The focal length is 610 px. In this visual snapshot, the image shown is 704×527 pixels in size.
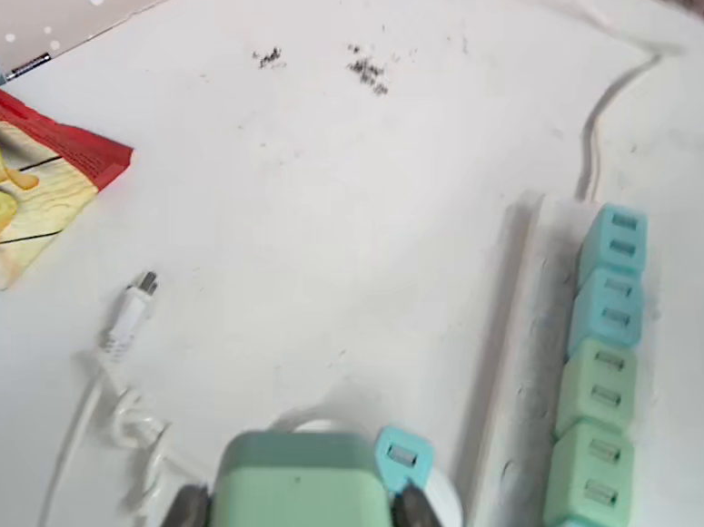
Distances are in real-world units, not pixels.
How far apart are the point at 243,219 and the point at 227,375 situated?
113 mm

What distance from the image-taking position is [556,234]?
0.418 metres

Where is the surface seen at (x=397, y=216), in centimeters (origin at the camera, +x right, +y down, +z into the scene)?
(3.2, -3.6, 45.7)

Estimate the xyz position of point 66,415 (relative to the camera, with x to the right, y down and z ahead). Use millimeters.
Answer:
(-173, 84, 372)

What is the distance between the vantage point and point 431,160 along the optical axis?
19.12 inches

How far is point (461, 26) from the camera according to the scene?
57.3 centimetres

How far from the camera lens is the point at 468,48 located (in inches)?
21.91

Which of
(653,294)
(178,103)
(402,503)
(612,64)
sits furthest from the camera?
(612,64)

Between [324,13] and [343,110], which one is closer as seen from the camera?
[343,110]

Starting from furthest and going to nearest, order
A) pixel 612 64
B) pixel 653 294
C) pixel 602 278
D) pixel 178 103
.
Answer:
pixel 612 64
pixel 178 103
pixel 653 294
pixel 602 278

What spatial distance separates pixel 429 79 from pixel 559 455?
12.72 inches

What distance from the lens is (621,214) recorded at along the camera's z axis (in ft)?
1.211

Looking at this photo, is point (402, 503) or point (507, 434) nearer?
point (402, 503)

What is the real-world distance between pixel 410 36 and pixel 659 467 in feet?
1.235

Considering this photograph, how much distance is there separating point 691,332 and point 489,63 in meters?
0.260

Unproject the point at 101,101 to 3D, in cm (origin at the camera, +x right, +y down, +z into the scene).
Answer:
(-22.0, -13.4, 50.6)

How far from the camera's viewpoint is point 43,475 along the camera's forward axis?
0.354 metres

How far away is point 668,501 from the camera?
36.8 cm

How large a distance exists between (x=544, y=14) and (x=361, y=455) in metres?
0.580

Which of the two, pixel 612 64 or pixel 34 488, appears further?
pixel 612 64

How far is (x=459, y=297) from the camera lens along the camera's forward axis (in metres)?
0.425

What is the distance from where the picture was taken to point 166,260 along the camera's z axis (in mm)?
429

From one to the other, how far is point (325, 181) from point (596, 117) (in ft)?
0.766
